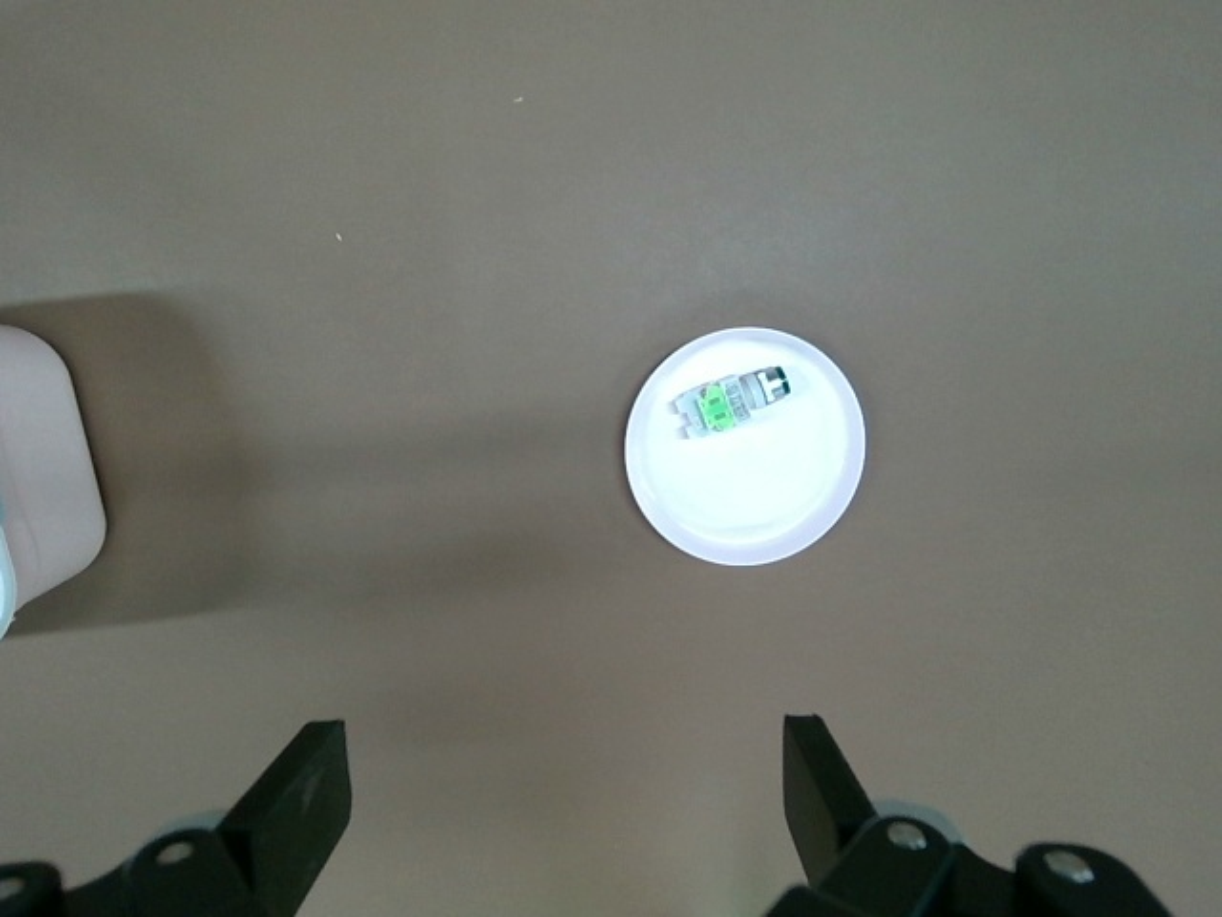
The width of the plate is 7.4 inches.
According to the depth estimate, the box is 19.8 inches from the camera.
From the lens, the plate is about 23.2 inches away.
